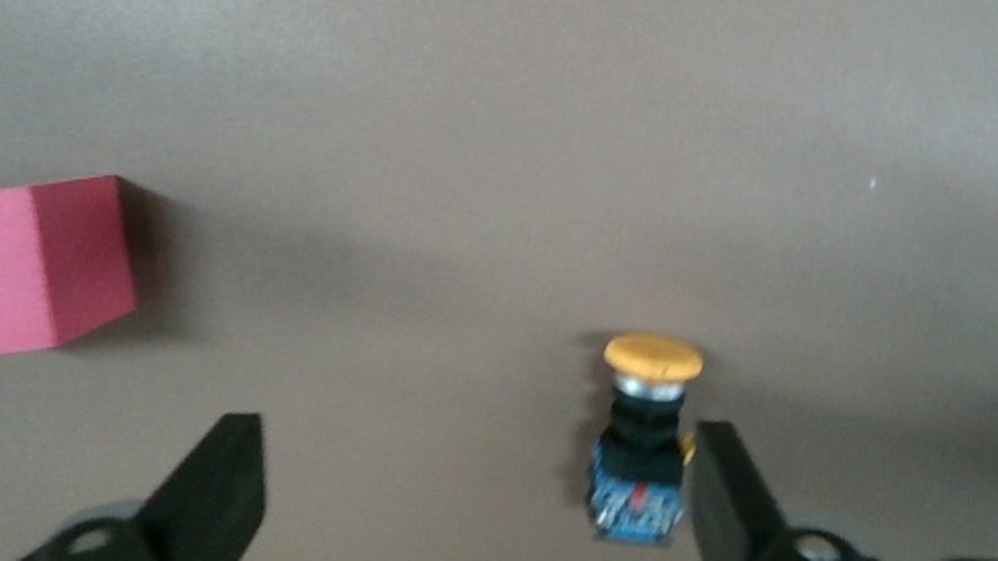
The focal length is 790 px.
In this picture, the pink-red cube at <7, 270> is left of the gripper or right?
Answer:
left
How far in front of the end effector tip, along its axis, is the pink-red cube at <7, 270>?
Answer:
11.6 centimetres
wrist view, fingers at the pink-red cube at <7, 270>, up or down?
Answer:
up
